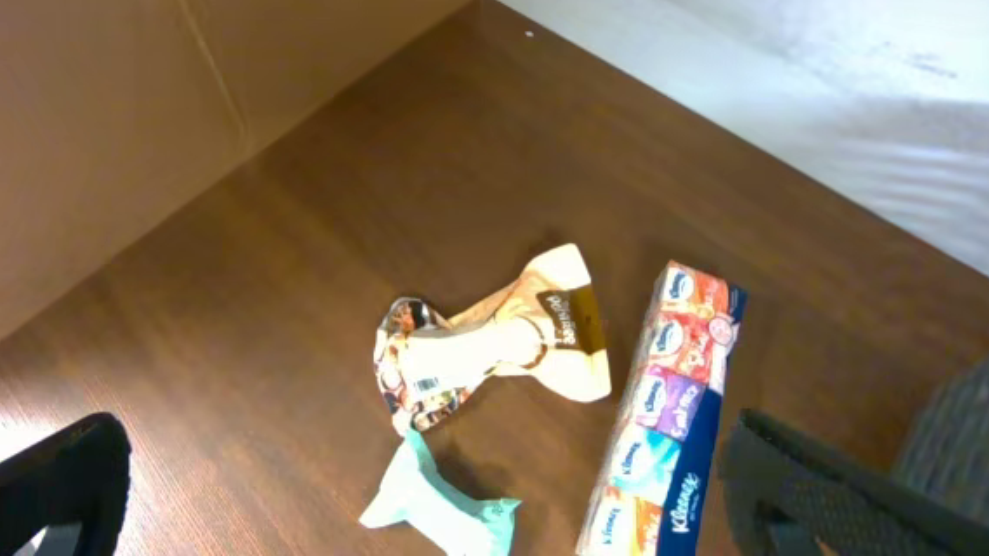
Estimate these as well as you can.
Question: With pixel rows counted downward from the top edge, which has the smaller row number, the beige snack pouch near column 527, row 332 or the colourful tissue pack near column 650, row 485?
Answer: The beige snack pouch

Question: A hand sweeping in sideways from the right side of the frame would come level with which one first, the teal packet near column 466, row 523 or the colourful tissue pack?
Answer: The colourful tissue pack

Question: If the teal packet near column 466, row 523 were shoved straight away from the colourful tissue pack, which way would it slide in the camera's view, right or left?
Answer: Left

